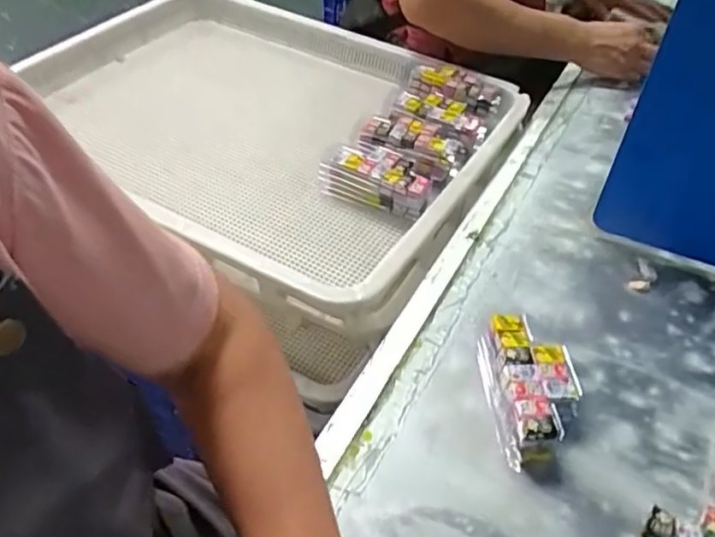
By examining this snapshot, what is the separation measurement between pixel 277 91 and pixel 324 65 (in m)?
0.09

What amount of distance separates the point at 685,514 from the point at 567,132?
1.746 feet

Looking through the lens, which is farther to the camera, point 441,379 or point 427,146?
point 427,146

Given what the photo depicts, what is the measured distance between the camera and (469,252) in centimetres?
67.0

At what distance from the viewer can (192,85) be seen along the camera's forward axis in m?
1.03

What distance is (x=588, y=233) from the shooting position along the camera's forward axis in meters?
0.69

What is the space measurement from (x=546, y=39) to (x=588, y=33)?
0.199ft

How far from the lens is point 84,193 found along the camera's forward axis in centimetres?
28.1

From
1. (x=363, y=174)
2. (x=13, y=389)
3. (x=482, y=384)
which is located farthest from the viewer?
(x=363, y=174)

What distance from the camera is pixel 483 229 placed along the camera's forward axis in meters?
0.69

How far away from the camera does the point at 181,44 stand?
107.6 cm

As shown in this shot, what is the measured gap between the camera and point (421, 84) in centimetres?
87.7

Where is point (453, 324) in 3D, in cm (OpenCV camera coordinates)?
(9.3, 5.4, 59.0)

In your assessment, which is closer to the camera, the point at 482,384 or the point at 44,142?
the point at 44,142

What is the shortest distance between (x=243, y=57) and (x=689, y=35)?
2.575 feet

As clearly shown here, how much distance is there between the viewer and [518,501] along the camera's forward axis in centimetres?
46.5

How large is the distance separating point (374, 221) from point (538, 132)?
0.951ft

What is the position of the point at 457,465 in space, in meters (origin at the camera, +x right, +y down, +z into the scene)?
(0.079, 0.156, 0.484)

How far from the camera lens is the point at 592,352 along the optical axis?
57.0 centimetres

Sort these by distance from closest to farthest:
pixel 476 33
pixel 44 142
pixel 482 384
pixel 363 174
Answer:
pixel 44 142 < pixel 482 384 < pixel 363 174 < pixel 476 33

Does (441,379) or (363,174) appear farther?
(363,174)

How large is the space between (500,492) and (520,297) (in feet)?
0.71

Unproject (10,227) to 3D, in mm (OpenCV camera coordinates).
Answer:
(-140, -17, 246)
